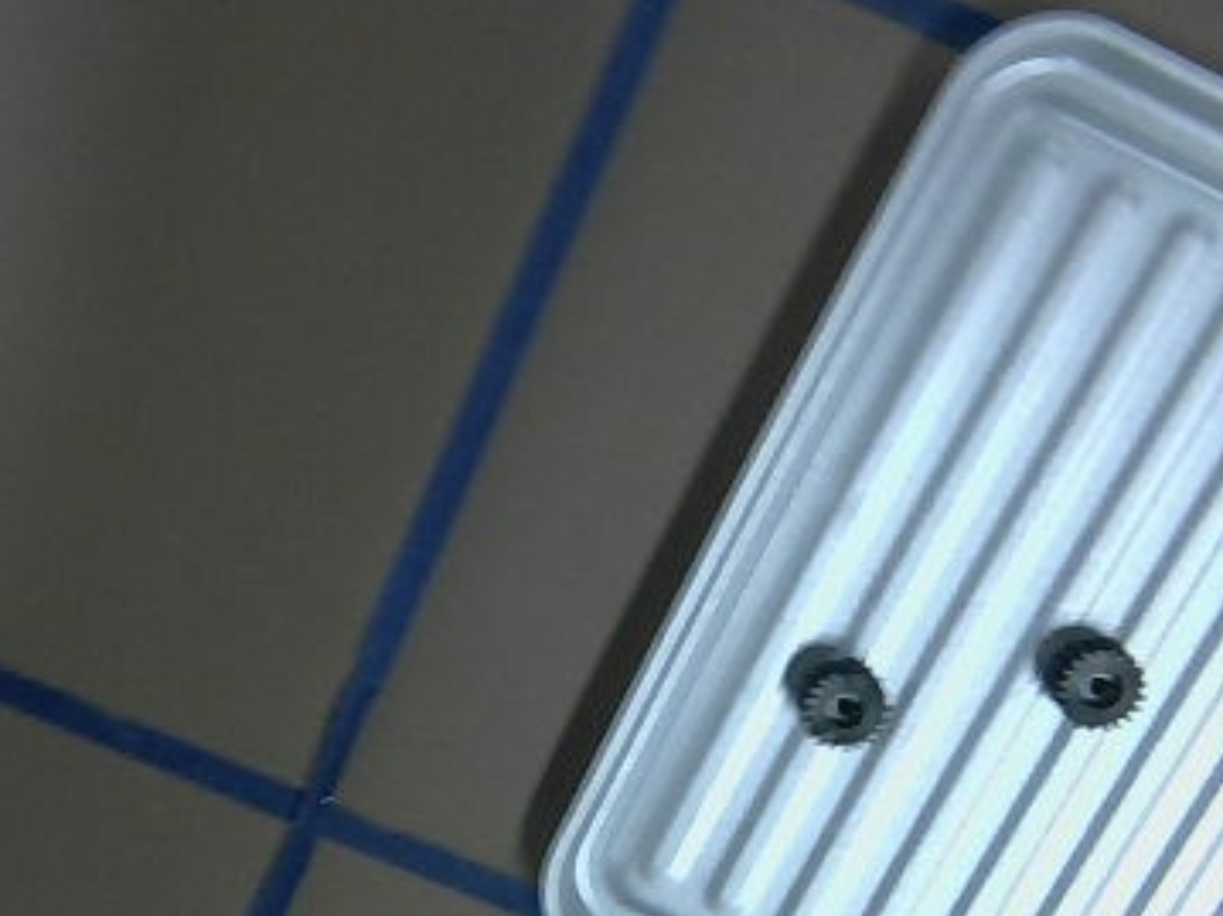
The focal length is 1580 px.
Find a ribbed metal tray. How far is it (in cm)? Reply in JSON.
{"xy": [1163, 372], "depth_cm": 37.8}
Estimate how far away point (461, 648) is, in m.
0.41
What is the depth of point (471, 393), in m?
0.39
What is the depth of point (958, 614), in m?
0.40
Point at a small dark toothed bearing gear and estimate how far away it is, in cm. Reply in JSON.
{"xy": [1088, 669], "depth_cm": 38.7}
